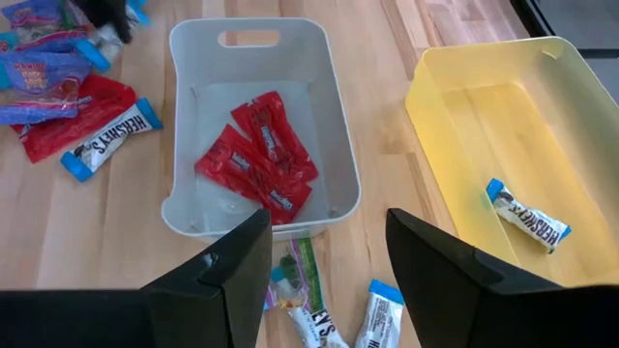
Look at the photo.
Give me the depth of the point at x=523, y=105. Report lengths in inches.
Somewhere near 15.1 inches.
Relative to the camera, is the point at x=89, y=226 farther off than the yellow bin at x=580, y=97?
no
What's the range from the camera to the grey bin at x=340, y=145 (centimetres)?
The grey bin at x=340, y=145 sits about 26.2 centimetres away.
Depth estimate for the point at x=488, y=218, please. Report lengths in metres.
Depth: 0.254 metres.
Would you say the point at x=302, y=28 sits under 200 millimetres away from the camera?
no
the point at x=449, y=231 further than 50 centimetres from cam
no
